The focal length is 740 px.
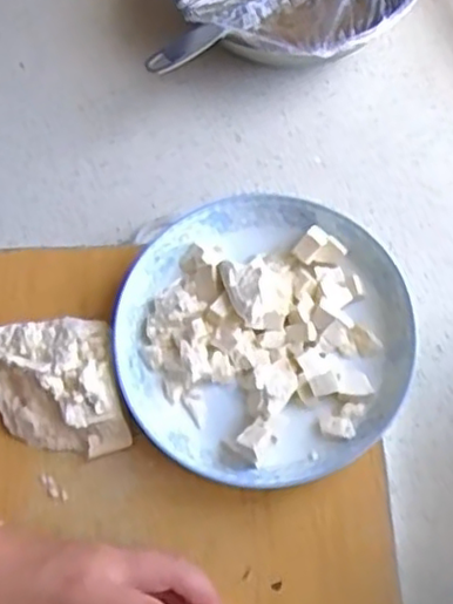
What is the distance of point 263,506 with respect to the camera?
19.18 inches

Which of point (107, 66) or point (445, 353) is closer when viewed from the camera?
point (445, 353)

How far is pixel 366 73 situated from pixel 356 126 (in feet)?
0.173

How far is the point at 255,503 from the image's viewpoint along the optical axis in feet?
1.600

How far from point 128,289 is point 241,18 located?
0.233 meters

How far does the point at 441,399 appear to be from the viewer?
52.2 centimetres

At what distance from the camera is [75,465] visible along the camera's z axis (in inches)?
19.74

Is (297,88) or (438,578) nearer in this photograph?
(438,578)

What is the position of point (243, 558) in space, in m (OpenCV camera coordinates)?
(0.011, 0.153, 0.478)

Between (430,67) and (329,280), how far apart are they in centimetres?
24.3

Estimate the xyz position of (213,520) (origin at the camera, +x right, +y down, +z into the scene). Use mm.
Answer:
(-8, 134, 490)

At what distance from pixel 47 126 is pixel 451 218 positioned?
0.341 meters

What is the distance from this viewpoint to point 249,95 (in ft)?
2.041

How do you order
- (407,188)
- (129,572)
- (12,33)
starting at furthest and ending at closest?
(12,33) → (407,188) → (129,572)

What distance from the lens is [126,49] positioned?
0.647 m

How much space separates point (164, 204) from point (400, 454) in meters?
0.252

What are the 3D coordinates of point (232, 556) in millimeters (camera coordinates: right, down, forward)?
(5, 152, 481)

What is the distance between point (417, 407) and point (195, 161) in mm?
254

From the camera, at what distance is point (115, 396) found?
0.489 meters

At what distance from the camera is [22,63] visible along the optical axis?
2.117 feet

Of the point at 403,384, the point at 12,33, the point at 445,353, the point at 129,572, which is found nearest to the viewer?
the point at 129,572

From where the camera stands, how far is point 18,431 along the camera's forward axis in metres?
0.506

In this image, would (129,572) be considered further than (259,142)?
No
